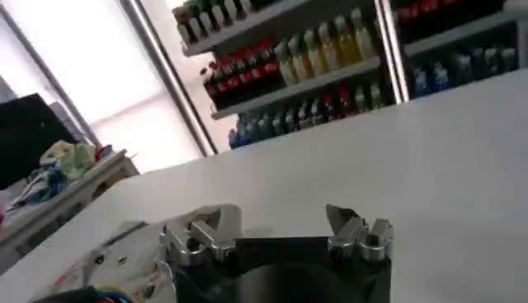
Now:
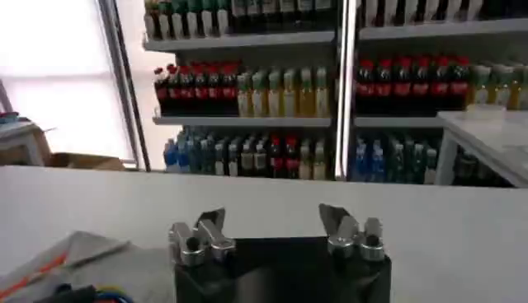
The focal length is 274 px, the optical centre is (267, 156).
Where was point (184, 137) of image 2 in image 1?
[242, 123]
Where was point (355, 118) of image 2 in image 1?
[405, 48]
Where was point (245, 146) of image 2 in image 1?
[300, 114]
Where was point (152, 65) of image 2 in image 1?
[195, 70]
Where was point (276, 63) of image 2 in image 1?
[308, 23]
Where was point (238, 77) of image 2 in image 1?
[274, 50]
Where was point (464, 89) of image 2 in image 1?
out of view
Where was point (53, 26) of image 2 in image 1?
[109, 67]
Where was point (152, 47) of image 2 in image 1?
[191, 52]
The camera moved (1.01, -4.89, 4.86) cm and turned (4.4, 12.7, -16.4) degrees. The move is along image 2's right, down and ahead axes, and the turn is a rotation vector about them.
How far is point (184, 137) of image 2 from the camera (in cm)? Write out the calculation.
Same point in image 1: (242, 123)
Lens distortion: small
With the camera's turn undone = (242, 123) rotated by (-4.4, -12.7, 16.4) degrees = (188, 128)
Parallax in y = 128 − 137 = -9 px, too small to triangulate
Depth ≈ 161.1 cm
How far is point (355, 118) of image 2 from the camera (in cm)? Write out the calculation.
Same point in image 1: (405, 48)
Lens distortion: small
With the camera's turn undone = (405, 48) rotated by (-4.4, -12.7, 16.4) degrees = (353, 110)
Parallax in y = 110 − 118 = -8 px, too small to triangulate
Depth ≈ 115.5 cm
